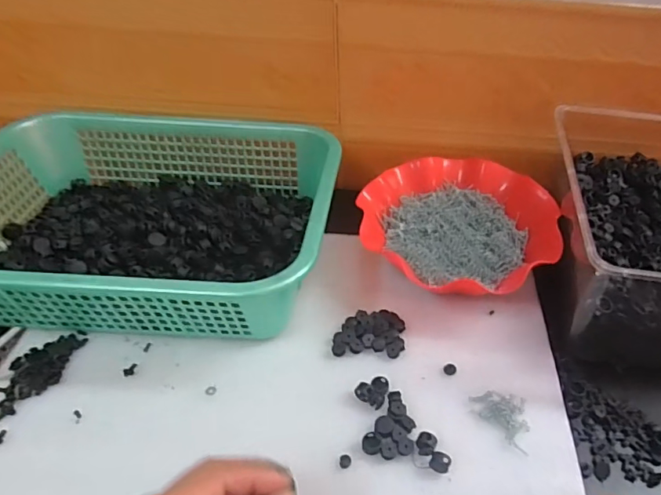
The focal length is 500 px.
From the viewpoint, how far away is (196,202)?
24.81 inches

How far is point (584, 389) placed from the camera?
0.445m

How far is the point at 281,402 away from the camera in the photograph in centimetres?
44.9

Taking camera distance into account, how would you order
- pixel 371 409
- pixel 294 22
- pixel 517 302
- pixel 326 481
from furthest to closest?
pixel 294 22
pixel 517 302
pixel 371 409
pixel 326 481

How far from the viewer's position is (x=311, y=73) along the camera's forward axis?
61.9 cm

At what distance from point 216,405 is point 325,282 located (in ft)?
0.551

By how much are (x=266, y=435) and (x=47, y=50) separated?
55.0 cm

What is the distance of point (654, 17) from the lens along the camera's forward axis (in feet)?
1.772

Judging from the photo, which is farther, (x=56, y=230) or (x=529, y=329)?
(x=56, y=230)

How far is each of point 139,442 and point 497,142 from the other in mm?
569

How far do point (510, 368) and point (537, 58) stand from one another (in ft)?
1.292

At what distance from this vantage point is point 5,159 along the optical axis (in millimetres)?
638

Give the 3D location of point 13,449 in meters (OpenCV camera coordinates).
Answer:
(-0.252, 0.165, 0.434)

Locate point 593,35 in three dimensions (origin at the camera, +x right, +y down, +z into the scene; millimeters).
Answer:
(310, -248, 564)

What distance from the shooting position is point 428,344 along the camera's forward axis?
0.488m

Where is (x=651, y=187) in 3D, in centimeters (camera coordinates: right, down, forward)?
(39.6, -7.5, 56.9)

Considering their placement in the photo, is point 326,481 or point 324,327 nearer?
point 326,481

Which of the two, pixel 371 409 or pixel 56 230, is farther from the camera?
pixel 56 230

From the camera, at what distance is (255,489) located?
0.295 m

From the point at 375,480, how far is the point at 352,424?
0.052m

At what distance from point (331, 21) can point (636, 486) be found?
56.0 cm

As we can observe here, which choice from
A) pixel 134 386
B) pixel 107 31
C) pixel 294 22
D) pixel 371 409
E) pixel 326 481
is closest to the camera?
pixel 326 481

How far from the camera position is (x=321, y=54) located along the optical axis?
607 mm
